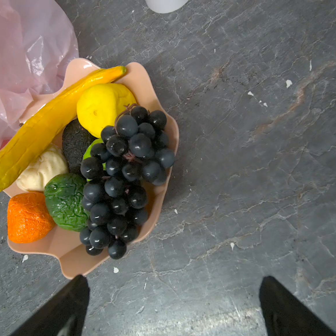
how far do the fingers have to go forward to get to the plate seen at <60, 244>
Answer in a sentence. The forward distance from the fingertips along the gripper's axis to the plate seen at <60, 244> is 11.8 cm.
Camera view: the plate seen at <60, 244> left or right of the gripper? Answer in a sentence. To line up with the plate seen at <60, 244>, the gripper must shift left.
